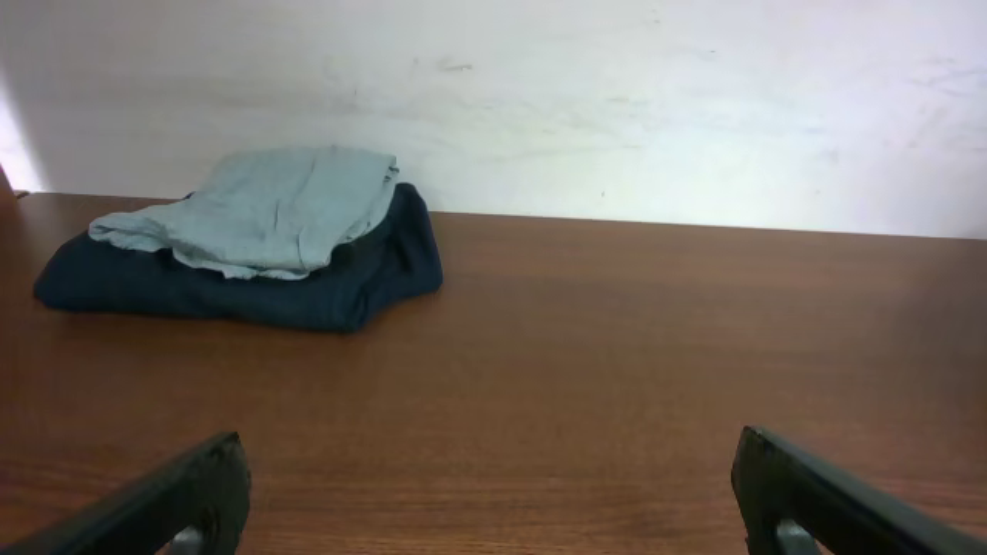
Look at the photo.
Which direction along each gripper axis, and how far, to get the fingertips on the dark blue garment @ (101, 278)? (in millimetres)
left by 314 / down by 102 / forward by 283
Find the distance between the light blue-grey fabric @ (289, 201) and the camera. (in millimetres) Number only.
435
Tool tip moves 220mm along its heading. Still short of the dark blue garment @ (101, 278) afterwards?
Yes
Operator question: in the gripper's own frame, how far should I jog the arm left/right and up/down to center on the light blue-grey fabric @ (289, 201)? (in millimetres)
left by 179 / down by 59
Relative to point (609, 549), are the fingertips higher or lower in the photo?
Higher
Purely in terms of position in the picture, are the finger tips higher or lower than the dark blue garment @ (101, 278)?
Lower
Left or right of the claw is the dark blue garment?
left
